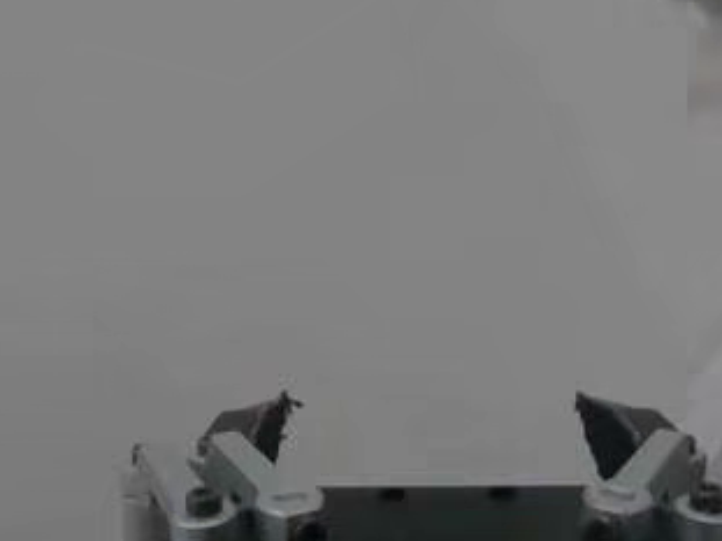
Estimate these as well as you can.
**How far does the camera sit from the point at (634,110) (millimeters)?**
616 millimeters

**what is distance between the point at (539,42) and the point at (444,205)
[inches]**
6.1 inches

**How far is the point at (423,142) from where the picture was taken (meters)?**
0.617 meters

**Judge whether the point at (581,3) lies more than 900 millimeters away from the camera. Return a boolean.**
false

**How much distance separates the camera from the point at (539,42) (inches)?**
24.2 inches

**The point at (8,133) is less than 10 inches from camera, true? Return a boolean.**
false

